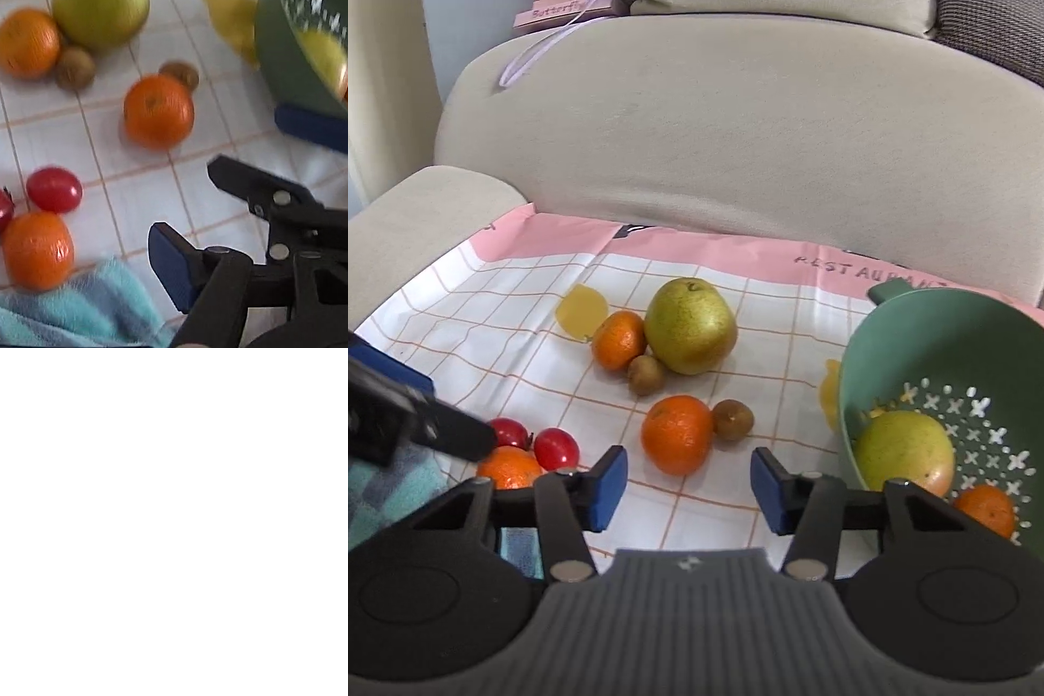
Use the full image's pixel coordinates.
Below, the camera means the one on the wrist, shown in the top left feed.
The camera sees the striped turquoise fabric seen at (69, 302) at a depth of 21.4 centimeters.
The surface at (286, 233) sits 15.0 centimeters from the camera.
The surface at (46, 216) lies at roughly 21.1 centimeters from the camera.
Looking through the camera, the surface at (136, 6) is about 24.0 centimeters away.
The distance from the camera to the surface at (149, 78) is 24.8 centimeters.
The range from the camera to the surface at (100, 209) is 25.4 centimeters.
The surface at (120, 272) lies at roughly 23.9 centimeters from the camera.
